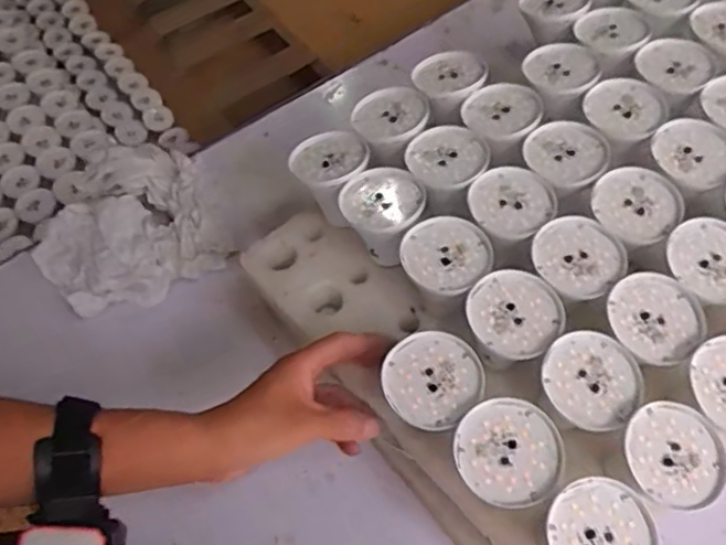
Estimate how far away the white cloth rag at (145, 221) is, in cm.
72.8
